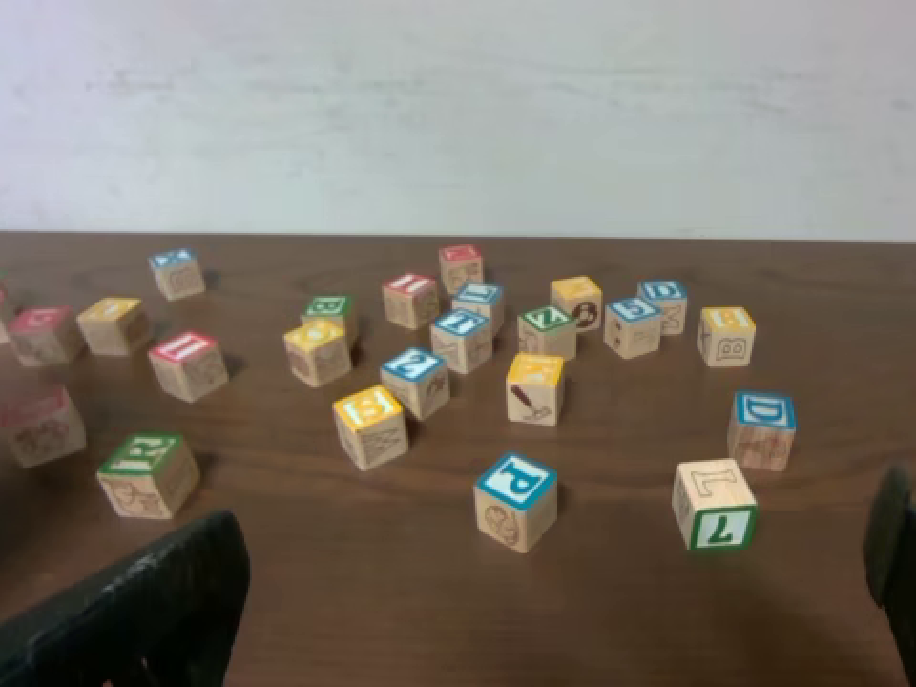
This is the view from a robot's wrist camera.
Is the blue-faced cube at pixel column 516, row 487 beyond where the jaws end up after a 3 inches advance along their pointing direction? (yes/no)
yes
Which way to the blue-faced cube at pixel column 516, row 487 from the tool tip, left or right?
left
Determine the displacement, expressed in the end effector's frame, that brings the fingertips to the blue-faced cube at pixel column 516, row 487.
left: 0.7 inches, down: 4.3 inches and forward: 6.4 inches
